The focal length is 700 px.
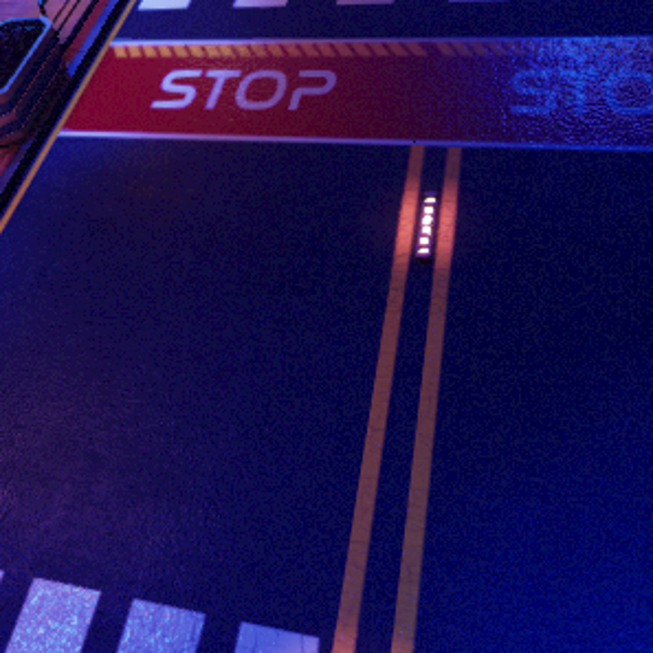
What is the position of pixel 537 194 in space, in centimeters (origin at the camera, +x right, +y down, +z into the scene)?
(252, -156, 962)

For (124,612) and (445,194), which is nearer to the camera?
(124,612)

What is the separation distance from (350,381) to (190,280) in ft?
8.28

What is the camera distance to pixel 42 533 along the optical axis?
21.4 ft

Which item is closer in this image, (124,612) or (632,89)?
(124,612)

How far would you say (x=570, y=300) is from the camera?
8.46 m

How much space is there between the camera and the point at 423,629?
6010 mm

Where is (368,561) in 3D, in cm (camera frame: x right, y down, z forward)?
(36, 218, 641)

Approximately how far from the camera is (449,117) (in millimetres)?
10750

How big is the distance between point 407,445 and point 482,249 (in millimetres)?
2924

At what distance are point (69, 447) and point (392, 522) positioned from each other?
3.47 m

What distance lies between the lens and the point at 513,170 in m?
9.95

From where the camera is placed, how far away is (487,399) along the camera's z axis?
7.59 meters

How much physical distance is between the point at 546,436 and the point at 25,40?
933 cm

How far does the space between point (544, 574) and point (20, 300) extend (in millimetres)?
6743

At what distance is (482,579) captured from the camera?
6.32 meters

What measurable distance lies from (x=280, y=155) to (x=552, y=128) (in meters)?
3.64

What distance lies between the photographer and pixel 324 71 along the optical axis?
11.7 meters

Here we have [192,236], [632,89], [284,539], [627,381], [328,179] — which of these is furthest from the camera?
[632,89]

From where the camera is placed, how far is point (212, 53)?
1222 centimetres

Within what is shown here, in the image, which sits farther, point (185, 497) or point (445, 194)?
point (445, 194)

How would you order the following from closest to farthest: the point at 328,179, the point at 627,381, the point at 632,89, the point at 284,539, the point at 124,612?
1. the point at 124,612
2. the point at 284,539
3. the point at 627,381
4. the point at 328,179
5. the point at 632,89

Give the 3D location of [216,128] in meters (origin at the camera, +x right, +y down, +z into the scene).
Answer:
(-1.73, -2.91, 10.86)
